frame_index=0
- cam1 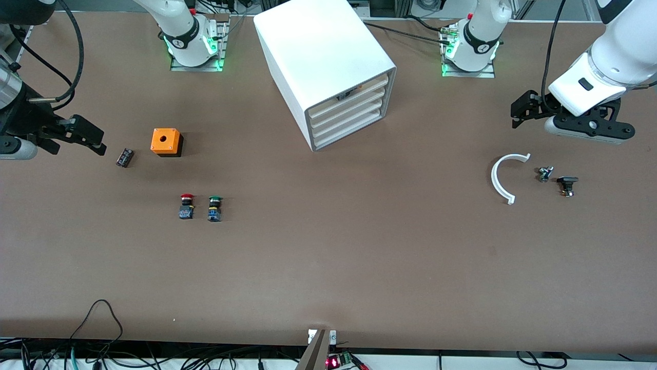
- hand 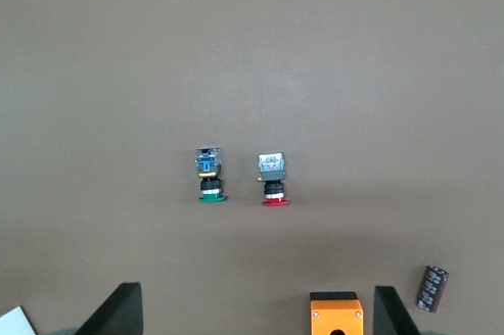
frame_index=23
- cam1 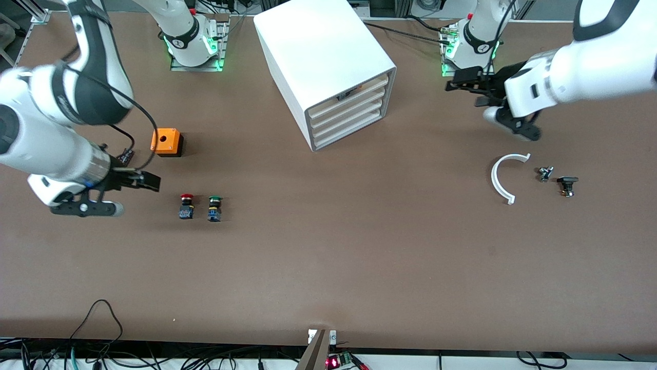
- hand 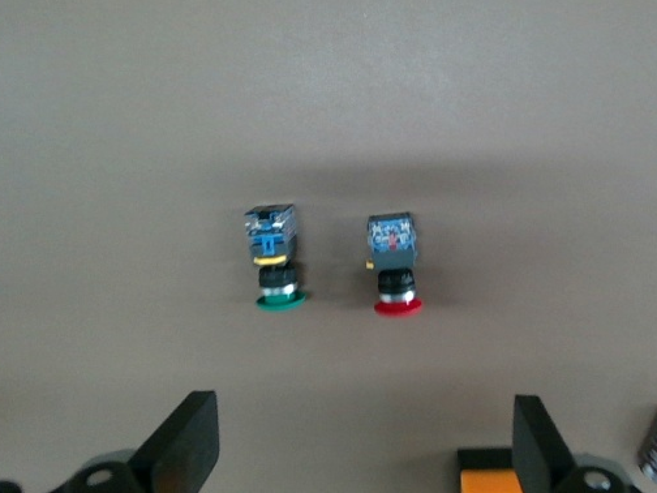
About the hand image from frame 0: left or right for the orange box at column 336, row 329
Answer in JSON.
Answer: {"result": "right"}
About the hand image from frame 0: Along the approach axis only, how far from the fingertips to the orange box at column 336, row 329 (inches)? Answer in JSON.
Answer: {"result_in": 14.2}
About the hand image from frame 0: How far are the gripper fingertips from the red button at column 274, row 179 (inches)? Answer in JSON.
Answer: {"result_in": 16.1}
